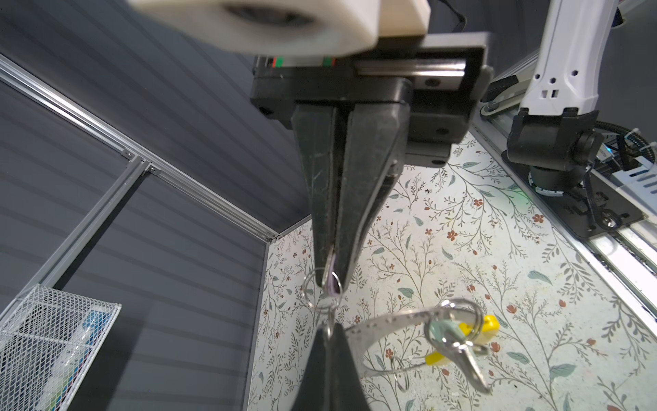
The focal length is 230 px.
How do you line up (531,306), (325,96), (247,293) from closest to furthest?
(325,96) < (531,306) < (247,293)

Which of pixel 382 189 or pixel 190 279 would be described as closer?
pixel 382 189

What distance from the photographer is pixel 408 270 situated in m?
0.469

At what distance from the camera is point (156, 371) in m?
0.483

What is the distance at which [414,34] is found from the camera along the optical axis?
3.40 inches

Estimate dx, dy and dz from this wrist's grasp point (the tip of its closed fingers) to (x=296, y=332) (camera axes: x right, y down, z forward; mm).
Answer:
(-80, 243, 480)

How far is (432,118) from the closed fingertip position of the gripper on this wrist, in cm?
10.1

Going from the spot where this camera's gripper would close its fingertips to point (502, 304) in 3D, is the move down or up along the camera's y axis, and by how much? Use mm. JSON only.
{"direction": "down", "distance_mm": 89}

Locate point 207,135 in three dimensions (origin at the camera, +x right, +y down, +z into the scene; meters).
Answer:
(-0.330, -0.178, 0.627)

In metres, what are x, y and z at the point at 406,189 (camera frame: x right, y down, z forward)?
(0.195, -0.039, 0.576)

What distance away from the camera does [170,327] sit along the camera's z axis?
53.6cm

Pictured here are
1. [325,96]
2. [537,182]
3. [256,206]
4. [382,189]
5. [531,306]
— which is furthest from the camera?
[256,206]

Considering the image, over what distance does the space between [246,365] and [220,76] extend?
69.9 cm

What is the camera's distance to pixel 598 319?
0.283 meters

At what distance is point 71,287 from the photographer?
43.7 centimetres

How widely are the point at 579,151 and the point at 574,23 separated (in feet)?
0.446

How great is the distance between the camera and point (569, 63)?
264 mm

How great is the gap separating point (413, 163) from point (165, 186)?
2.473ft

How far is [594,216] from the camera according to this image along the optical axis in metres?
0.319

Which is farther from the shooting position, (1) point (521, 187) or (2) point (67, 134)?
(2) point (67, 134)

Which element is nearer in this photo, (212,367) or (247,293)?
(212,367)

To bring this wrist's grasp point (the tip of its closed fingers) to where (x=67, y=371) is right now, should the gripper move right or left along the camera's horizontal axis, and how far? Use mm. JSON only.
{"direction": "left", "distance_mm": 374}

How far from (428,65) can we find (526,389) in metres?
0.399

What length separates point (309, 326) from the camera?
555 millimetres

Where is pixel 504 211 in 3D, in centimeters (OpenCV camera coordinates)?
(31.4, 0.9, 41.1)

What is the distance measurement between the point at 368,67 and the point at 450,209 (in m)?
0.456

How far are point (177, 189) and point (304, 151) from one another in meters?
0.752
